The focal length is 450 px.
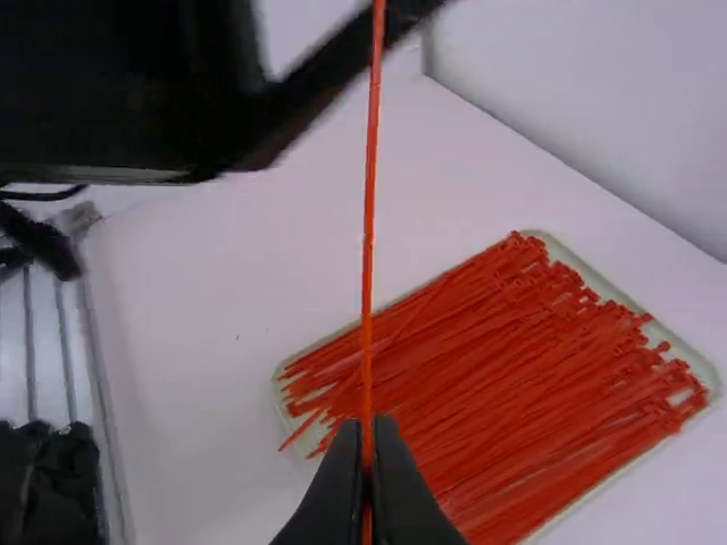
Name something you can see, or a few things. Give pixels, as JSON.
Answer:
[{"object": "single red cable tie", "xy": [370, 227]}]

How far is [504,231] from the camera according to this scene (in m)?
0.568

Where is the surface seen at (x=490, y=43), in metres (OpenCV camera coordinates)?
(0.195, -0.365, 0.689)

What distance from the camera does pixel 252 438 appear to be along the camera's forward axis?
0.441m

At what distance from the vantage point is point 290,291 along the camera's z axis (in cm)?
55.2

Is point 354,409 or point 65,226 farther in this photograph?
point 65,226

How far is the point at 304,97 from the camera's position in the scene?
3.68 inches

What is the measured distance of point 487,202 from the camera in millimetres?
605

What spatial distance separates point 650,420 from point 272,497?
0.347 m

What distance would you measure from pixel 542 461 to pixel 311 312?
0.285 m

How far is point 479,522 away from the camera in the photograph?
0.368 meters

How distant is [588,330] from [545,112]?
0.359 meters

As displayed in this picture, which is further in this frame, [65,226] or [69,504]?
[65,226]

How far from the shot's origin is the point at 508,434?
406 millimetres

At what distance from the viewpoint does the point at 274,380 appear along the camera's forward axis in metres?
0.477

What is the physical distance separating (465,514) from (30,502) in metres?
0.336

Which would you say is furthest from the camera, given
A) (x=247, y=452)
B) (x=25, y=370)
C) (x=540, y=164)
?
(x=540, y=164)

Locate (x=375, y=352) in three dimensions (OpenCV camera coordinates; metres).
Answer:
(0.011, 0.080, 0.476)
